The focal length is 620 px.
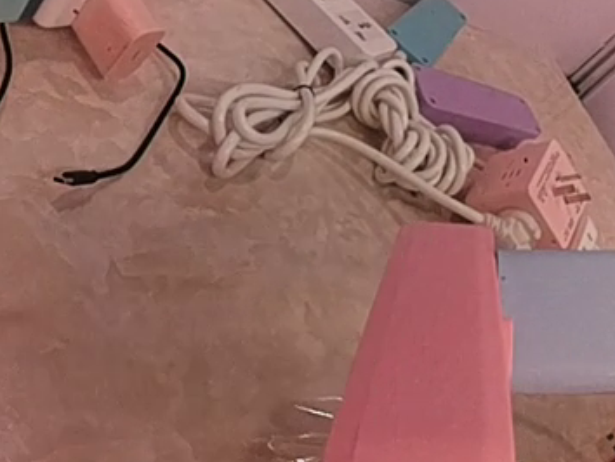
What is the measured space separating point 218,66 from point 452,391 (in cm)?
34.8

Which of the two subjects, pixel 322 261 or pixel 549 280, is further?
pixel 322 261

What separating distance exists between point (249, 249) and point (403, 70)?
0.697 feet

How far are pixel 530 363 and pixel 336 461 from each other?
8.4 centimetres

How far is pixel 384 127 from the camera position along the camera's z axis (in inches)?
16.85

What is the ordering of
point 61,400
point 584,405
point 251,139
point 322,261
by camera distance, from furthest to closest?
point 584,405
point 322,261
point 251,139
point 61,400

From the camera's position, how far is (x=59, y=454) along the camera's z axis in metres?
0.231

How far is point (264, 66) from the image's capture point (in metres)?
0.437

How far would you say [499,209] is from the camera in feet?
1.345

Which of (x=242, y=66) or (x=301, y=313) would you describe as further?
(x=242, y=66)

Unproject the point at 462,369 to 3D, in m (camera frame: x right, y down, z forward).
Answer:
(0.028, 0.026, 0.108)

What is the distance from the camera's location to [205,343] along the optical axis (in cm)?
29.6

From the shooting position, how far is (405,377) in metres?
0.107

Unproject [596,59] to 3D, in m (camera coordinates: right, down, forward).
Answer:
(0.417, -0.249, 0.799)

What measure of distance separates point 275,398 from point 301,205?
0.129 metres

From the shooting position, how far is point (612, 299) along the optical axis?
0.514ft

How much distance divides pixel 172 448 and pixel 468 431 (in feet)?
0.647

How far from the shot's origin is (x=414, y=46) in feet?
1.675

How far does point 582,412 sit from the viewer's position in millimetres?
409

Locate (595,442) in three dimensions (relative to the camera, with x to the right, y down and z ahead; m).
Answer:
(0.205, 0.159, 0.398)

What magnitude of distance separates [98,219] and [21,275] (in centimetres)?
5.3

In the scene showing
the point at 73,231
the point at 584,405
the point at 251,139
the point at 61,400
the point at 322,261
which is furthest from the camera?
the point at 584,405

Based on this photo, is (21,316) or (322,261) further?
(322,261)
